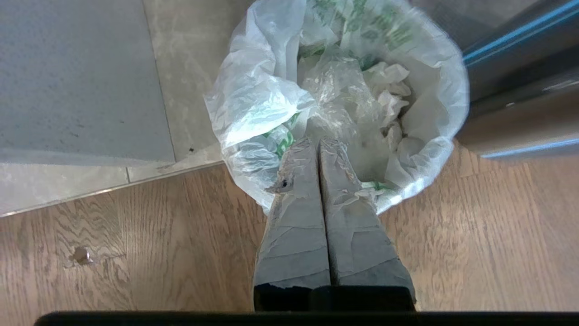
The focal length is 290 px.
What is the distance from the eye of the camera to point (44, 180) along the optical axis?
2.019 feet

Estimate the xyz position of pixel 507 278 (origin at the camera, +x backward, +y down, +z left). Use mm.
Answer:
(-542, 215, -408)

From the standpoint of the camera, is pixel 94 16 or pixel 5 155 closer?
pixel 5 155

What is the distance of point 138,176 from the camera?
1.972ft

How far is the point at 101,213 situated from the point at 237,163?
19.45 inches

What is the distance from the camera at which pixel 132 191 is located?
0.600 meters

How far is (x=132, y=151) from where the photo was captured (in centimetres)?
42.8

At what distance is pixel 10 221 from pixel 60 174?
0.466 ft

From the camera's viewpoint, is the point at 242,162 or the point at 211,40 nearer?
the point at 242,162

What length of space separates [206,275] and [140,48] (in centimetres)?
44.3

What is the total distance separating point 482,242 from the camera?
55.0cm

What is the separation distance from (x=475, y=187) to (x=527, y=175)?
0.337ft

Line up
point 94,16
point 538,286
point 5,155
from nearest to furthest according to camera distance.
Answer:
point 5,155
point 94,16
point 538,286

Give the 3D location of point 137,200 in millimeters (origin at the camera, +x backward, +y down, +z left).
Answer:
(-597, 74, 317)

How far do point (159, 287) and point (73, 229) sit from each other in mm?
221

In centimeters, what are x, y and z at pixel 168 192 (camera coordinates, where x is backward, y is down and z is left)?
(-59.5, 5.8, 25.2)

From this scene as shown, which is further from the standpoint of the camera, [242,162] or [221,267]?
[221,267]

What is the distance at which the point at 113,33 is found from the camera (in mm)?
445

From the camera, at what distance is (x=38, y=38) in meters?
0.304

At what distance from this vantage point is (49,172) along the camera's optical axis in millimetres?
617

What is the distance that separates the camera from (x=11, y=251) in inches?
23.67

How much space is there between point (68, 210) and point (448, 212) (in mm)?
772

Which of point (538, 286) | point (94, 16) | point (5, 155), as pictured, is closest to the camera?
point (5, 155)
